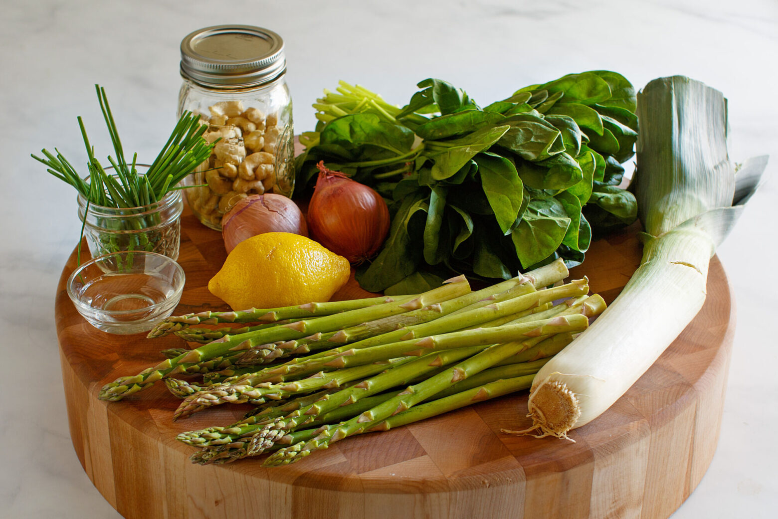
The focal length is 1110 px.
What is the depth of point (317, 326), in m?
0.582
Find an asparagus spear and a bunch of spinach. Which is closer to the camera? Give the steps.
Asparagus spear: pixel (319, 363), depth ~ 55.9 cm
Bunch of spinach: pixel (482, 173), depth ~ 63.3 cm
Depths: 55.9 < 63.3
Answer: asparagus spear
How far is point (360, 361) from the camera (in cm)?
56.2
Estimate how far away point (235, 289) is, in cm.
61.6
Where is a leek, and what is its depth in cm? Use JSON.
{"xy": [670, 254], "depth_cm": 64.9}
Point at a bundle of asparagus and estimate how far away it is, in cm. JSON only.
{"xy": [364, 362], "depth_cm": 56.3}
